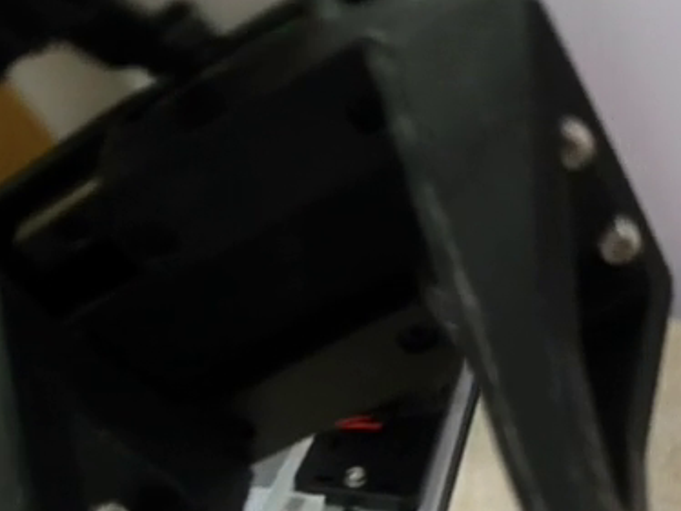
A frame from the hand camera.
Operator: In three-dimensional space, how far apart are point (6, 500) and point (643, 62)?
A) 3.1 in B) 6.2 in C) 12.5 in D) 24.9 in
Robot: D) 24.9 in
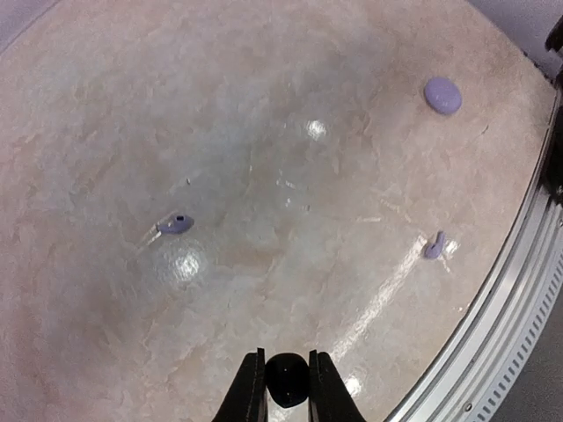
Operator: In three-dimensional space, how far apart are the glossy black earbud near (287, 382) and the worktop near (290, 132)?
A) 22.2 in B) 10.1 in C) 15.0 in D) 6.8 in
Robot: B) 10.1 in
